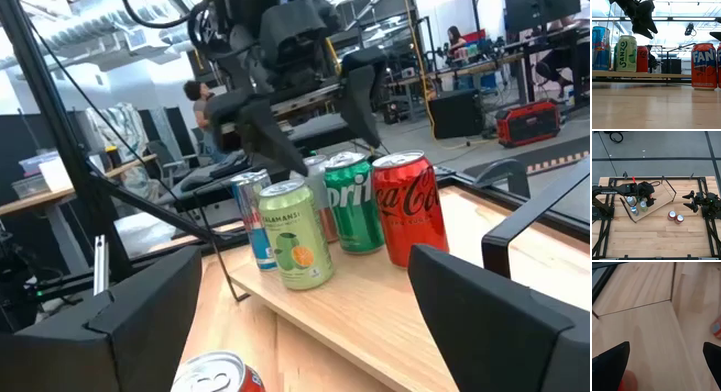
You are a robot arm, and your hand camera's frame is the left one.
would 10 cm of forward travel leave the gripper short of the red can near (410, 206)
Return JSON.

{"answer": true}

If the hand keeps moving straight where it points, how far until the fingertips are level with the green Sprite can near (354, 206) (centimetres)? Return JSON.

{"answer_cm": 31.4}

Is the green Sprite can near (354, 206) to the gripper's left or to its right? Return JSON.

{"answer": "right"}

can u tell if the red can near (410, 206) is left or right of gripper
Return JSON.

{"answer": "right"}

